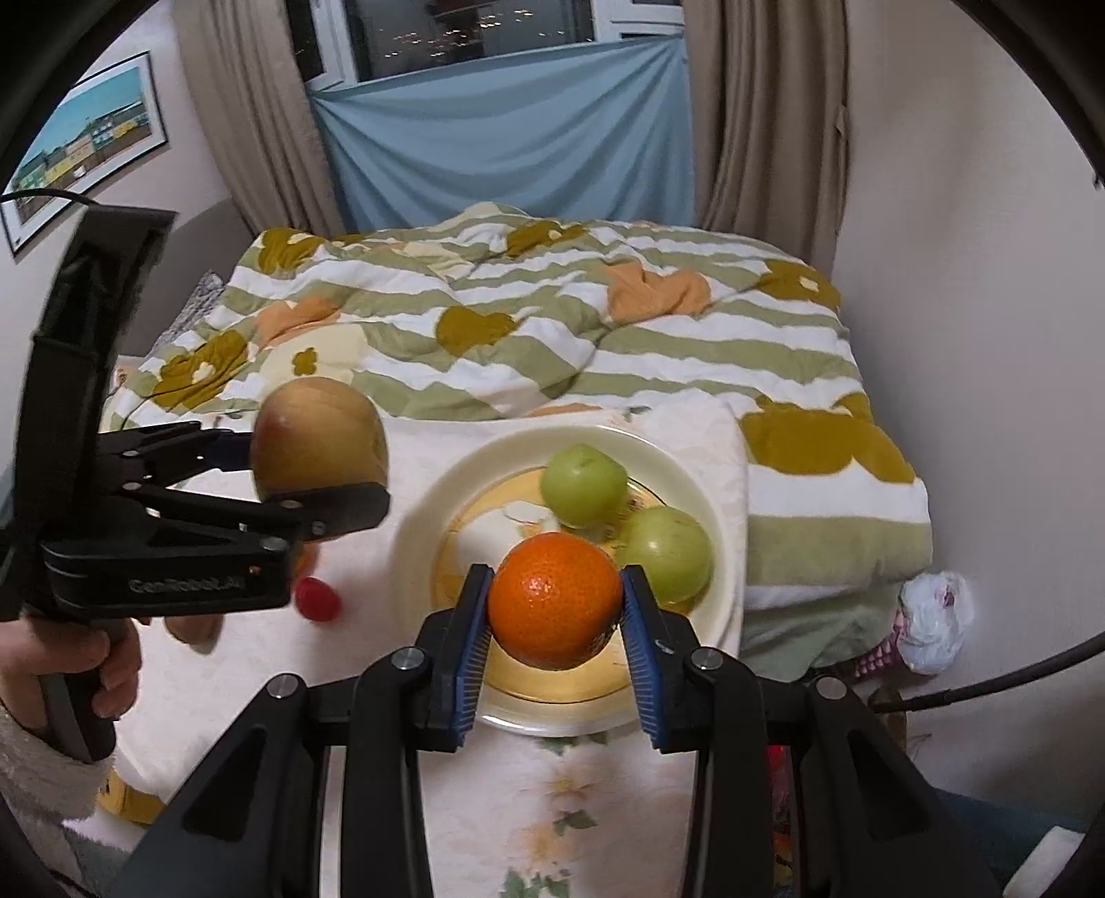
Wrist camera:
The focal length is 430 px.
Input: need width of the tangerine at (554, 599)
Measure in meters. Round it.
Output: Roughly 0.03 m.
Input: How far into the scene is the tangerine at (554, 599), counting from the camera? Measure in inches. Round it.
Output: The camera is 4 in from the tangerine at (554, 599).
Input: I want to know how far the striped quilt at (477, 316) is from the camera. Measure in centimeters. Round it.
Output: It's about 72 cm away.
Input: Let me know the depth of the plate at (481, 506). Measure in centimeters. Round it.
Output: 29 cm from the camera.
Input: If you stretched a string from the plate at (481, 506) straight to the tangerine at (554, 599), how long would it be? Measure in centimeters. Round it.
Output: Roughly 20 cm.
